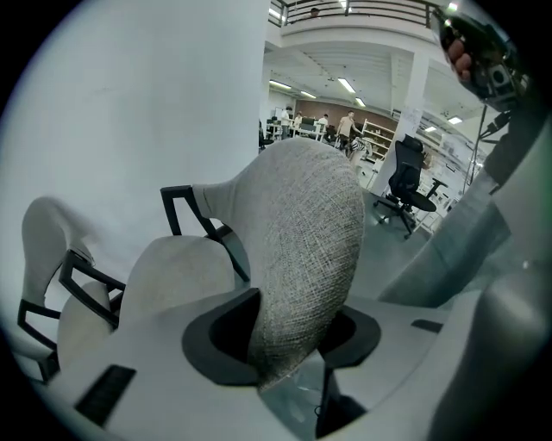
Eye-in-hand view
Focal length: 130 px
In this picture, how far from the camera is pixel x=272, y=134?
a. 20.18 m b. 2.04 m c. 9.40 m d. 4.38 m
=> d
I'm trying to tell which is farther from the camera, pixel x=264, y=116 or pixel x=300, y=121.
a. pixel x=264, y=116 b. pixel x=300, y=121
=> b
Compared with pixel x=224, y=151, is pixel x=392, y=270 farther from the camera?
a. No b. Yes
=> b
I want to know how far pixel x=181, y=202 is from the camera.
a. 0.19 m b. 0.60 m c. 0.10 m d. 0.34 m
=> b
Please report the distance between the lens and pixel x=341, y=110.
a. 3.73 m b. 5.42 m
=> a
